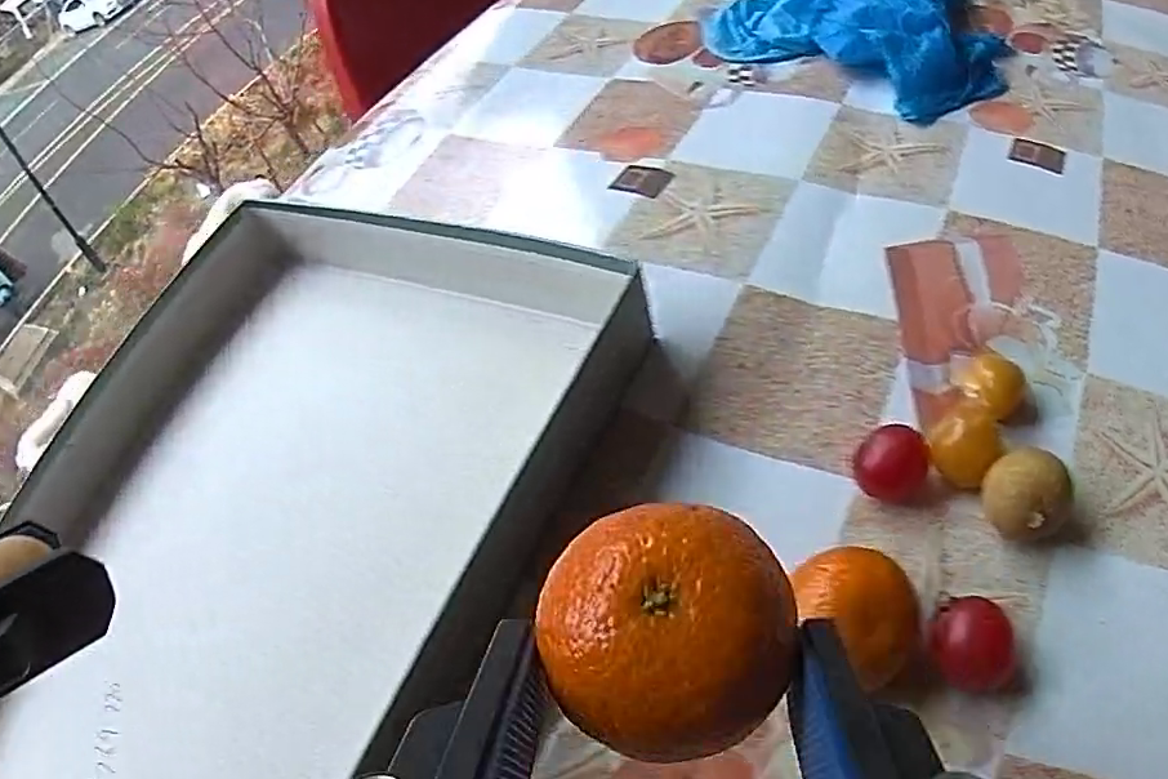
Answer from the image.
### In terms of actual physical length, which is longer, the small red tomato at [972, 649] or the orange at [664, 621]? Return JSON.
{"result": "orange"}

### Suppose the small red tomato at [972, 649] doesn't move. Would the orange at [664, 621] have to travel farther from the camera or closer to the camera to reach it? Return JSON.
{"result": "farther"}

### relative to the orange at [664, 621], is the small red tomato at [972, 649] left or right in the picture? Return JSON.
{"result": "right"}

